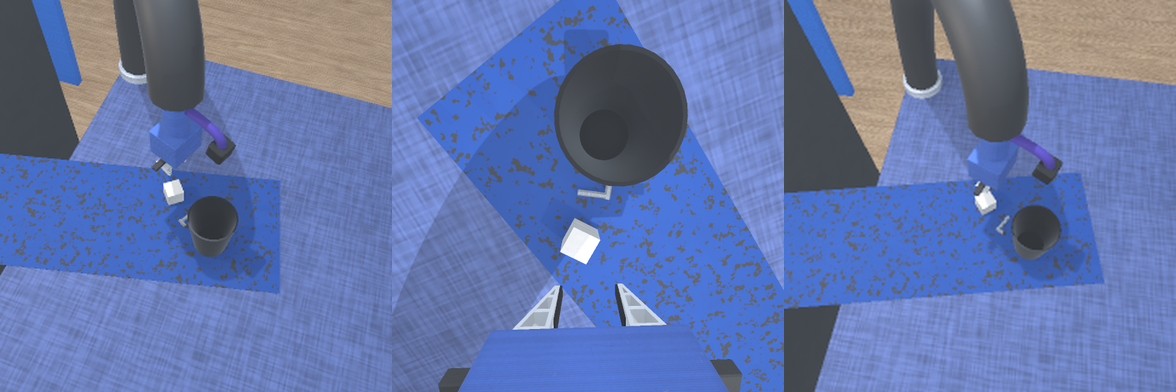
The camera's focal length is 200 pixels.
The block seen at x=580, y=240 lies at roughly 20.8cm from the camera.
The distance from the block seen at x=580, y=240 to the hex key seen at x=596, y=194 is 5.4cm.
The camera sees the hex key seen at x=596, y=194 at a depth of 22.4cm.
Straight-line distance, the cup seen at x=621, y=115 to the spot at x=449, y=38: 18.4cm.
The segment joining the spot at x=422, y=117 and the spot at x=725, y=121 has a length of 32.3cm.
